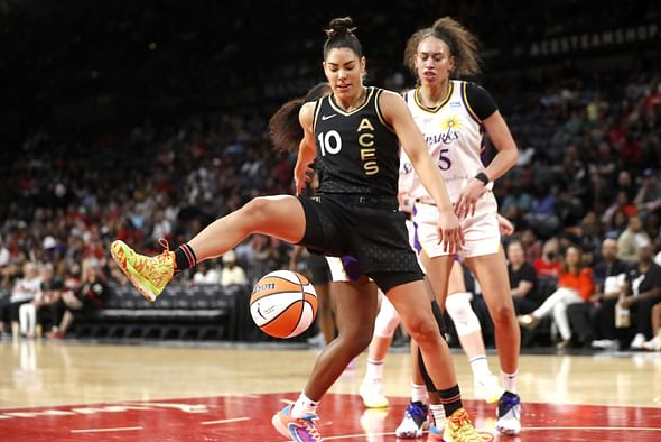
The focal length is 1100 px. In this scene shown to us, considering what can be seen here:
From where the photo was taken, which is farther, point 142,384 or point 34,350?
point 34,350

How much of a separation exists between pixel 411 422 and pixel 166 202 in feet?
61.3

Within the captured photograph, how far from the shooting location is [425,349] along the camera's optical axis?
5.04m

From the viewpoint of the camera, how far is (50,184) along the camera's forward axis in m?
29.0

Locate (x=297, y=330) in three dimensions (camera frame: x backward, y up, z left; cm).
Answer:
(-523, -52, 16)

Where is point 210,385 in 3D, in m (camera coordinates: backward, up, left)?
(-9.35, -1.39, 1.02)

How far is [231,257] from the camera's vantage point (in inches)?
707

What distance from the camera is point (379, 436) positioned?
18.7 ft

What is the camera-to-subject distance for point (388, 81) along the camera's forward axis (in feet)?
77.7

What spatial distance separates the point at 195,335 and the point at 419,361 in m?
13.0

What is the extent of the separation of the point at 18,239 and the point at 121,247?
69.4 ft

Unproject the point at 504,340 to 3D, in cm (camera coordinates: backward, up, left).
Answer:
(-604, -66, -96)

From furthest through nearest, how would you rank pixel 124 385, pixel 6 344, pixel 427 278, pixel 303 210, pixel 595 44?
pixel 595 44 > pixel 6 344 > pixel 124 385 > pixel 427 278 > pixel 303 210

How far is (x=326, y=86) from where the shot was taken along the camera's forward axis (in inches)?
258

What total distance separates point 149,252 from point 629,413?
1605 centimetres

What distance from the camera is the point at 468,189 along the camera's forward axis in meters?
5.59

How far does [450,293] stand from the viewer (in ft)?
22.4

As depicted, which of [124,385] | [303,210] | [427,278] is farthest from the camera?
[124,385]

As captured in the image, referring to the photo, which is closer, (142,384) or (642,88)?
(142,384)

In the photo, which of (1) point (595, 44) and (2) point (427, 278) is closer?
(2) point (427, 278)

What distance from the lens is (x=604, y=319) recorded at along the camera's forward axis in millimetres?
13373

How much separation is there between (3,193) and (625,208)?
19.4m

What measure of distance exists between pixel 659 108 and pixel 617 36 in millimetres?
3450
